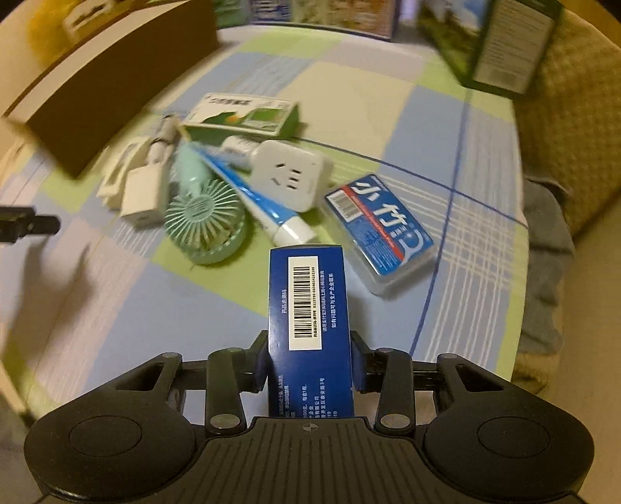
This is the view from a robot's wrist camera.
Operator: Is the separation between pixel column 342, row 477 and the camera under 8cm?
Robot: Yes.
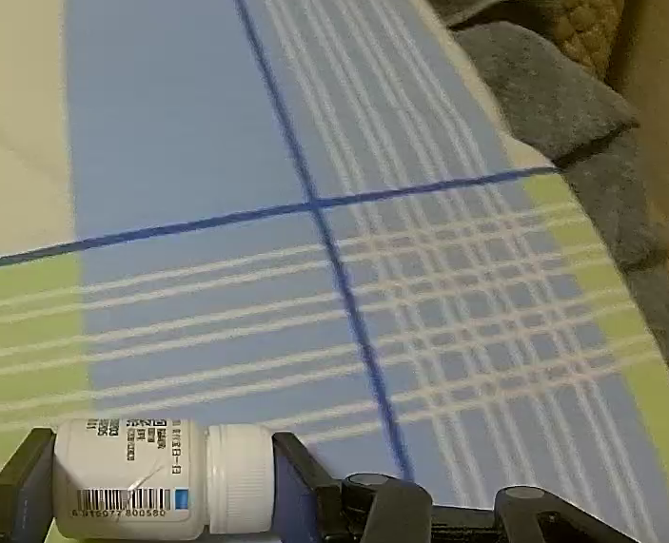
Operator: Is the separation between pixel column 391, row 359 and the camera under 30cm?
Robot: Yes.
